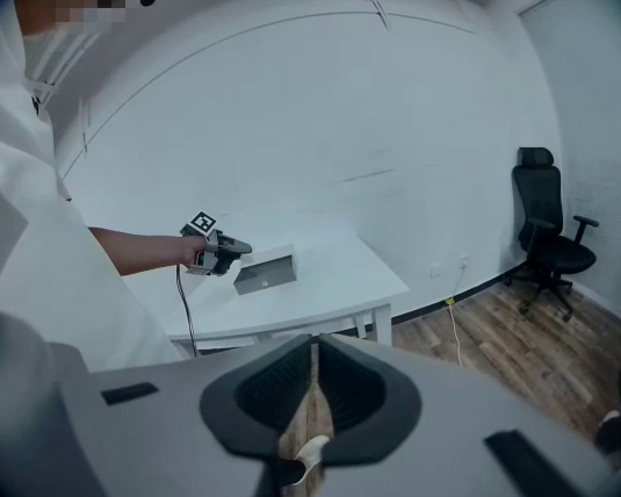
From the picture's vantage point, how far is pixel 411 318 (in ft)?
3.638

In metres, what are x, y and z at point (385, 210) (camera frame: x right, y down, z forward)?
(0.413, -0.208, 0.905)

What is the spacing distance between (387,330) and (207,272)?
21.61 inches

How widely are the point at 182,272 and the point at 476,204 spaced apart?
1982mm

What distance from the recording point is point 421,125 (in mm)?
752

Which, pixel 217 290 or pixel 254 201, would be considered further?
pixel 254 201

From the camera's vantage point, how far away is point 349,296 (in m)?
0.455

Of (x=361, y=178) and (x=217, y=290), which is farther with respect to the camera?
(x=361, y=178)

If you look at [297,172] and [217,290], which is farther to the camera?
[297,172]

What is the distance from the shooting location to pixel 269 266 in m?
0.719

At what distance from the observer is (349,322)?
3.736 ft

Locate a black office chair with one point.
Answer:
(549, 245)

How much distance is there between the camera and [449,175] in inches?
32.56

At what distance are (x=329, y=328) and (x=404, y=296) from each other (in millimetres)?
873

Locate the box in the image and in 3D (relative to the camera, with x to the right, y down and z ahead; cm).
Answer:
[265, 273], at (-16.7, 9.2, 63.3)

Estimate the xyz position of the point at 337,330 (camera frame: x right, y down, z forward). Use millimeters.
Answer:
(186, 577, 1160)

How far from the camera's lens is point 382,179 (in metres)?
0.857

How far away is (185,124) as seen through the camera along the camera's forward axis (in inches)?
30.05

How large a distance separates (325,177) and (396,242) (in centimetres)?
54.4
